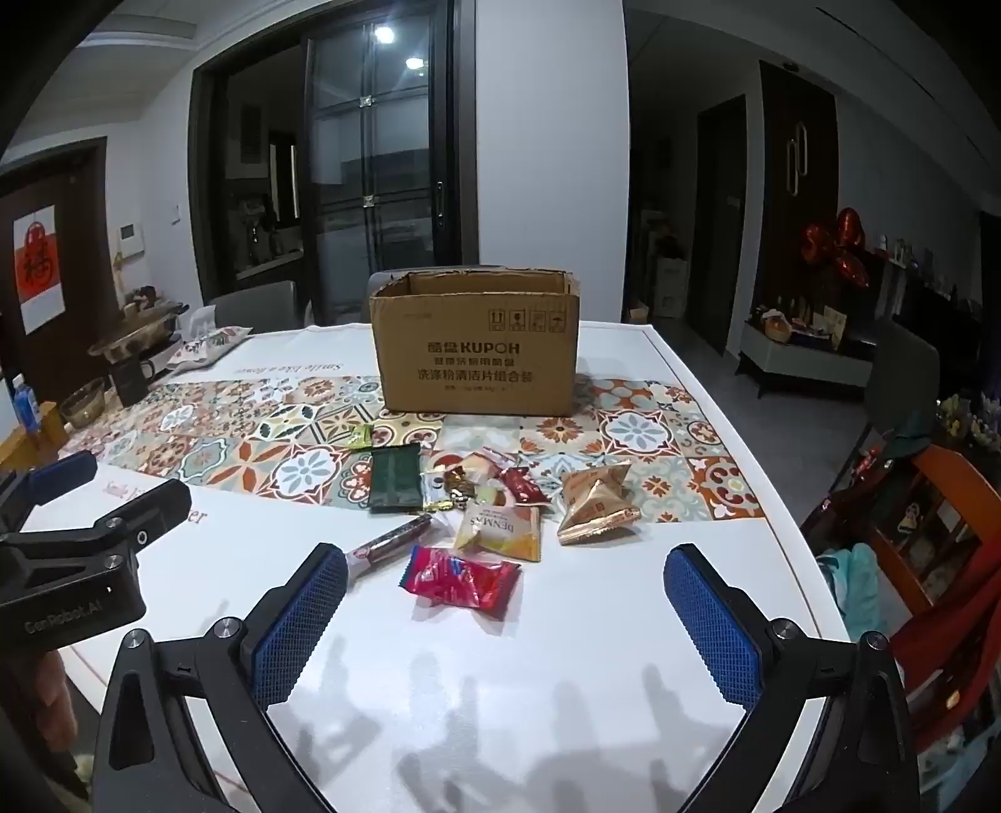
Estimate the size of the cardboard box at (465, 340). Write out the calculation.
Actual span ~ 22.6 cm
Opposite edges: (374, 339), (576, 343)
Span in the image = sqrt((576 - 374)**2 + (343 - 339)**2) = 202 px
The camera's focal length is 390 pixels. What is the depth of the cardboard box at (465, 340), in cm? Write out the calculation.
Distance from the camera = focal length * actual span / span in the image = 390 * 22.6 / 202 = 43.6 cm
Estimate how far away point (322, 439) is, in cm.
42.7
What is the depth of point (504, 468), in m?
0.374
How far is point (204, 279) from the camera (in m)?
1.490
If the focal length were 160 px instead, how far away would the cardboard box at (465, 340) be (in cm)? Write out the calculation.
Distance from the camera = focal length * actual span / span in the image = 160 * 22.6 / 202 = 17.9 cm
